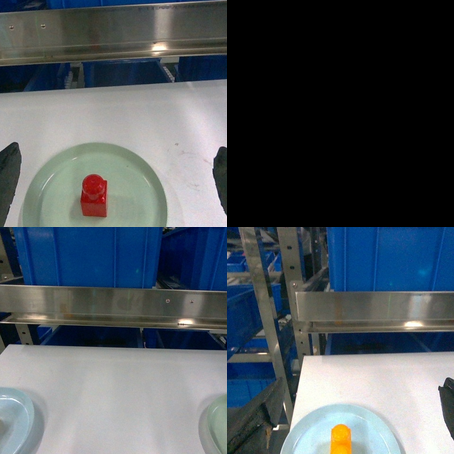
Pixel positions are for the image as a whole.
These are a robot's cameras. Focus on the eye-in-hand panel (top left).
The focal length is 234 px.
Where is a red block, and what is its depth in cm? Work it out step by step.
Position in the image: (93, 195)
Endpoints: (81, 195), (106, 196)
Apparent size = √((106 - 81)² + (196 - 195)²) = 25 px
Physical size ≈ 3.1 cm
Depth = focal length × physical size / apparent size = 234 × 3.1 / 25 = 29.0 cm
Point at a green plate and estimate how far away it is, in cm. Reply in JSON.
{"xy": [138, 187], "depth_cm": 32.4}
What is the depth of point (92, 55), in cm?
45.0
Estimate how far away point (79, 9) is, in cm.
39.6
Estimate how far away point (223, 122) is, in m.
0.421
